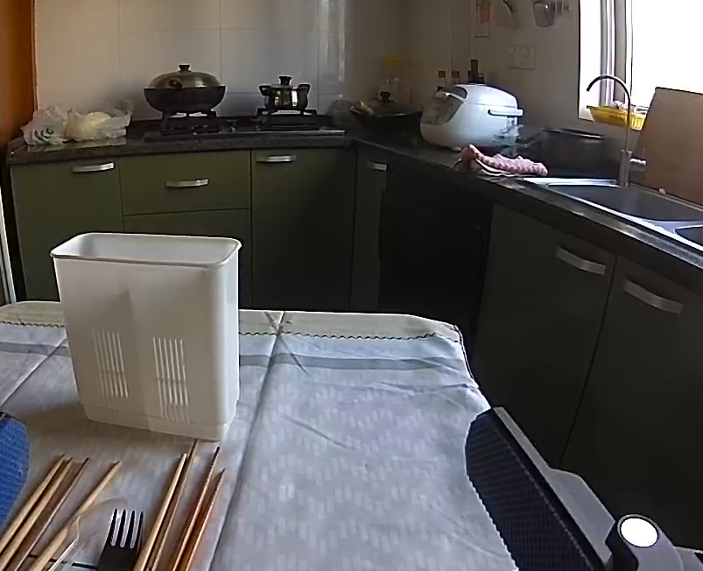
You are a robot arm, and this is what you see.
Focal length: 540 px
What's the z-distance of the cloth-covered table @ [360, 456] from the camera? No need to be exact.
~43 cm

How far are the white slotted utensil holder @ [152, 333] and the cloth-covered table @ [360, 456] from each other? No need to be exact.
~19 cm

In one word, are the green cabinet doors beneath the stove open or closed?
Closed

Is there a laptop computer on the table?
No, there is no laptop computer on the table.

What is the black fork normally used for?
It is normally used for picking up and eating food.

